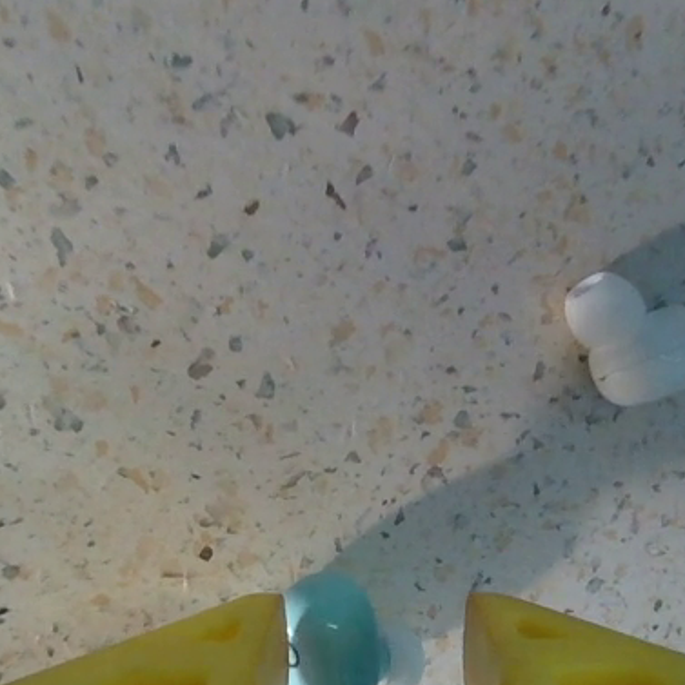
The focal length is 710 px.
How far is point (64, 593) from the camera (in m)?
0.10
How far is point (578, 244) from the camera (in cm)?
11.7
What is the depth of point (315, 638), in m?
0.10
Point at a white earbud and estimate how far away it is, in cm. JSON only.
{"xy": [647, 355], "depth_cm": 11.1}
